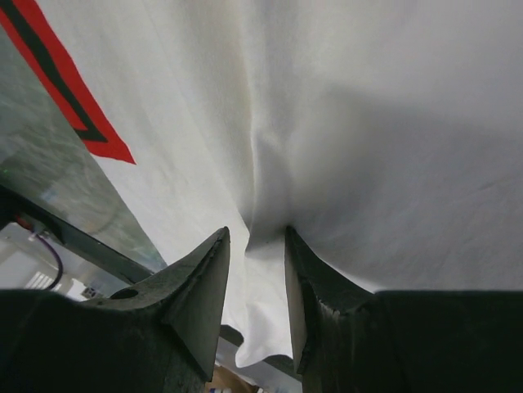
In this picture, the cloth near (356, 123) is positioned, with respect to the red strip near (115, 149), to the right.
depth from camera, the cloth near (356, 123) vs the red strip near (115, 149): closer
